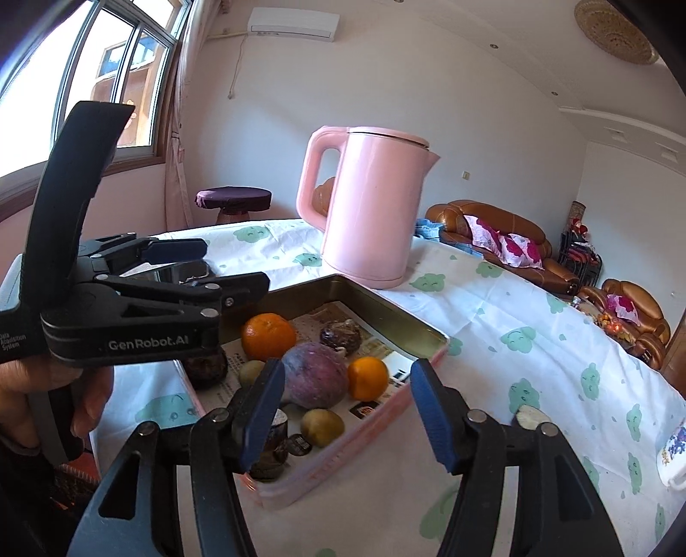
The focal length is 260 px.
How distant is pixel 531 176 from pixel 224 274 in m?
3.827

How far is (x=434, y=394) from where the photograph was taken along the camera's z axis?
3.40 inches

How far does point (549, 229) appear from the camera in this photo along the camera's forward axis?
306.1 cm

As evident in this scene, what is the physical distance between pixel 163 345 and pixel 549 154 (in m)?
4.297

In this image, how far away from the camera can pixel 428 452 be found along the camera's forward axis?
0.164m

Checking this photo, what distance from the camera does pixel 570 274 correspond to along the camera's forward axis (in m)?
2.455

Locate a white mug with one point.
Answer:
(675, 450)

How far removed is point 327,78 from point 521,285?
2.462m

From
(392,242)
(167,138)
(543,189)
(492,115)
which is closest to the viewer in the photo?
(392,242)

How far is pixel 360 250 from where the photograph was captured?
370 mm

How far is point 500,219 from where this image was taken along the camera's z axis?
8.313 ft

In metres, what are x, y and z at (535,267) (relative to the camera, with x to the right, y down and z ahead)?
(2.099, -0.306, 2.367)

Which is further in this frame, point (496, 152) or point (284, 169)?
point (496, 152)

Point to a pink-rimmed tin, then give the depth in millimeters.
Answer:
[388,311], 267 millimeters

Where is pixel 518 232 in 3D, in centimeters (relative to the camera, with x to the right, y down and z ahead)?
(205.7, -75.3, 259.3)

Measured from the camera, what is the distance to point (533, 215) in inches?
113.88

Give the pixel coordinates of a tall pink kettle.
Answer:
(369, 206)

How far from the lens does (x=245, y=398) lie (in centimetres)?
8.4

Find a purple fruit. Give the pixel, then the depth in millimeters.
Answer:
(315, 375), 162 millimeters

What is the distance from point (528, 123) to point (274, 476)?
3.972 m

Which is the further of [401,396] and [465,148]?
[465,148]
